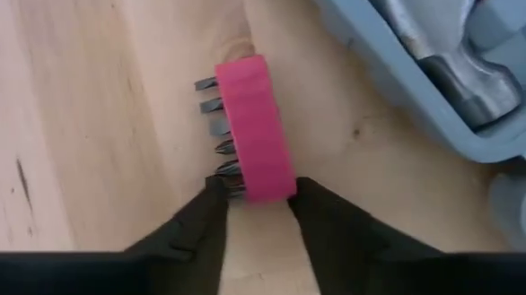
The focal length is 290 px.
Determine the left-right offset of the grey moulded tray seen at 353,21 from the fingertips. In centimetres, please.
right 2.1 centimetres
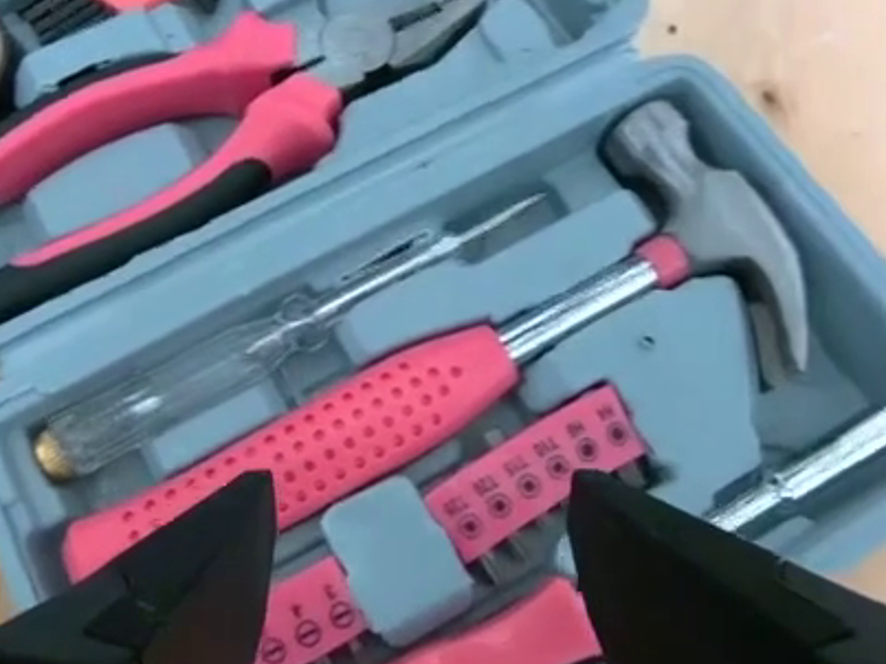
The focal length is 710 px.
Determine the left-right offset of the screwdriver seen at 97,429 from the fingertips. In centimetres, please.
left 6.9 centimetres
